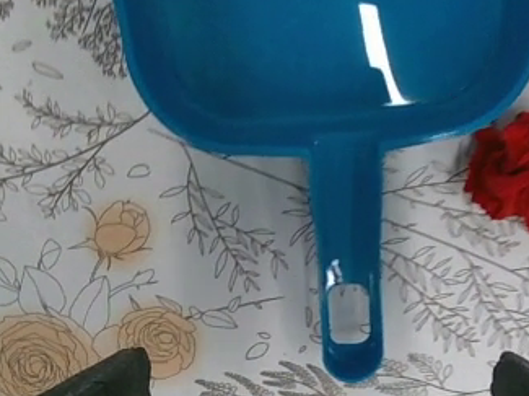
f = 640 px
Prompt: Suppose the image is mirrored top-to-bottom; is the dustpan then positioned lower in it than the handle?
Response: Yes.

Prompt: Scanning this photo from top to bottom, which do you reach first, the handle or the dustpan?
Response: The dustpan.

